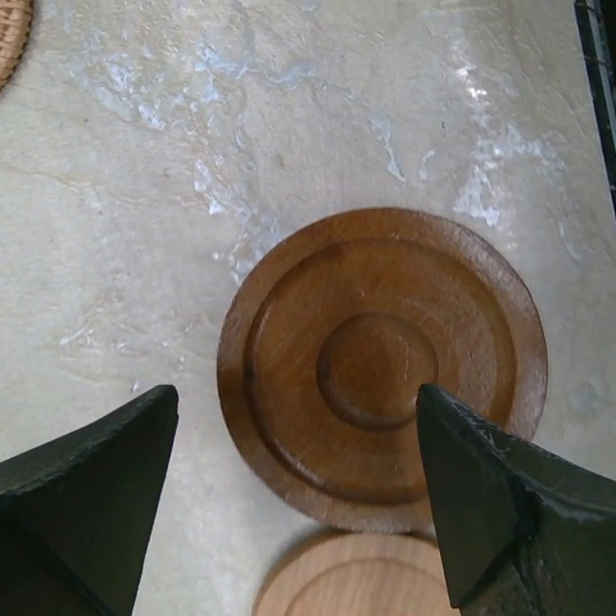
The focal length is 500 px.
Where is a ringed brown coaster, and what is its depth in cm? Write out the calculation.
Position in the image: (375, 304)
Edges: (254, 470), (501, 257)
Span in the image = √((501 − 254)² + (470 − 257)²) = 326 px
Actual span ≈ 11.3 cm
Depth = focal length × actual span / span in the image = 500 × 11.3 / 326 = 17.3 cm
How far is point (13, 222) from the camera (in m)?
0.177
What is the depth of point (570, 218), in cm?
17.0
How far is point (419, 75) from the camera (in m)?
0.168
